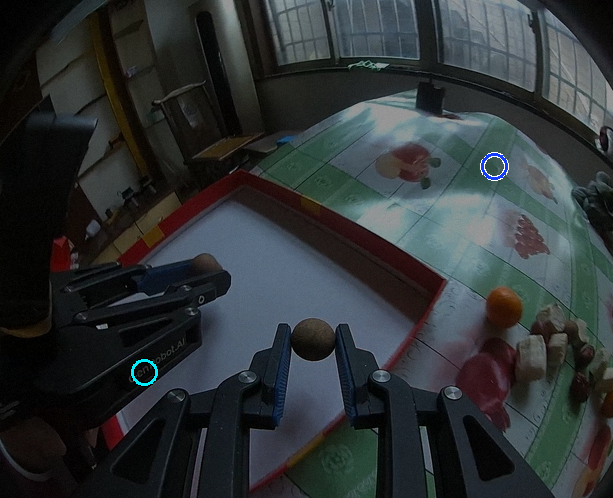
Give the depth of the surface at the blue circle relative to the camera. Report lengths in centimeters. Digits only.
25.6
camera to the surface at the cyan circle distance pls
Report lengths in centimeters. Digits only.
6.4
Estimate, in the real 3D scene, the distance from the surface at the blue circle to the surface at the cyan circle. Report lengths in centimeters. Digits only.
44.7
